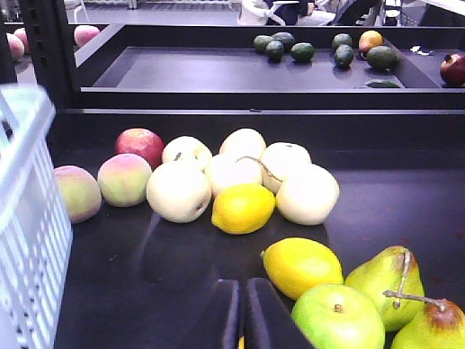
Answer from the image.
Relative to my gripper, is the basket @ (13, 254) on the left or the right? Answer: left
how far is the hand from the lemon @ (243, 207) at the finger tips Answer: ~43.9 cm
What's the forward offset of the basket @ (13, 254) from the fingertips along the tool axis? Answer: ~14.4 cm
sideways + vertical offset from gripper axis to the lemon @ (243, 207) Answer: right: 0.8 cm, then down: 13.5 cm
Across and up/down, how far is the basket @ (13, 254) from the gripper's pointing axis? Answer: left: 13.7 cm, then down: 5.6 cm
